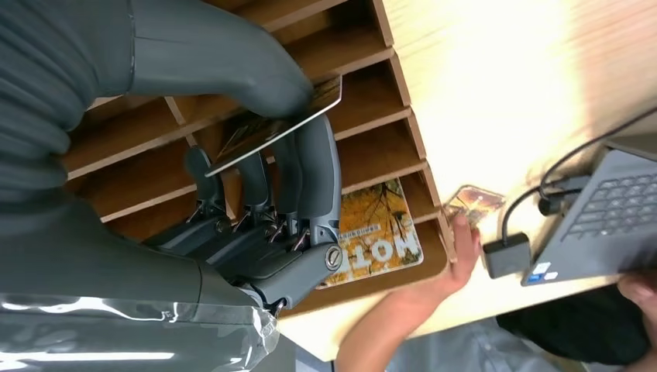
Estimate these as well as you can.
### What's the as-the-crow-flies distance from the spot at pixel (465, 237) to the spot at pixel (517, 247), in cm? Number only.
8

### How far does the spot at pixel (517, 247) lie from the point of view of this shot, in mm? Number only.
402

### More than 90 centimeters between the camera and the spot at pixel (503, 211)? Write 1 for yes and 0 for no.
0

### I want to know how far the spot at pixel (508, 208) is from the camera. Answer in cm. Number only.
38

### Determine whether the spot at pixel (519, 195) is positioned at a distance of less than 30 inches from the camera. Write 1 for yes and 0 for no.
1

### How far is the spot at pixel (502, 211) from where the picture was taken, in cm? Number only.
38

